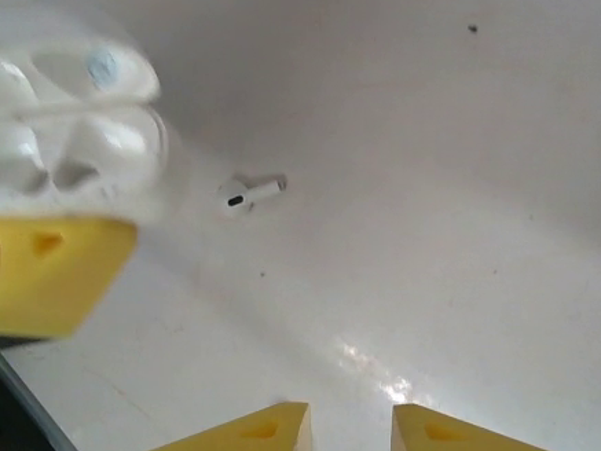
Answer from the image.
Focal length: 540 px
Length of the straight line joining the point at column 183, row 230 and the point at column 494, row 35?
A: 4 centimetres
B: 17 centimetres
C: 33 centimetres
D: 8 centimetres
B: 17 centimetres

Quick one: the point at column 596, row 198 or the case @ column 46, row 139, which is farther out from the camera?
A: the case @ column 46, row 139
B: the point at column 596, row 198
B: the point at column 596, row 198

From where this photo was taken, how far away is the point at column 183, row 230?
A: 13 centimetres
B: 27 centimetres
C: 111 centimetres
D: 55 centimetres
B: 27 centimetres

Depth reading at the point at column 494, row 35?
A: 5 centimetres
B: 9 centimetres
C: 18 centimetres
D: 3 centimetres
C: 18 centimetres

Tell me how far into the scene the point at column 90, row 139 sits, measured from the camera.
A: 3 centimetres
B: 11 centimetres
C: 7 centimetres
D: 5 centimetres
B: 11 centimetres

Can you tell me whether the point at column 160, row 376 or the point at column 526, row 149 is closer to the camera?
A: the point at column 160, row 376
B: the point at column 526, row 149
B: the point at column 526, row 149

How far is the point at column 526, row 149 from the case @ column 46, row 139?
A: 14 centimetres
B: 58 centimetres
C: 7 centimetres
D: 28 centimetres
A: 14 centimetres

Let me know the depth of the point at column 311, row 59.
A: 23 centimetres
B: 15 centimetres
A: 23 centimetres

